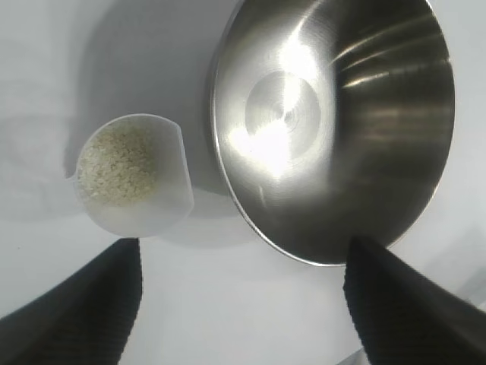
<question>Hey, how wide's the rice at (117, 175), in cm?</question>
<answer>About 5.5 centimetres.</answer>
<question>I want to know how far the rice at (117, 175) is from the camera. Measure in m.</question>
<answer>About 0.298 metres.</answer>
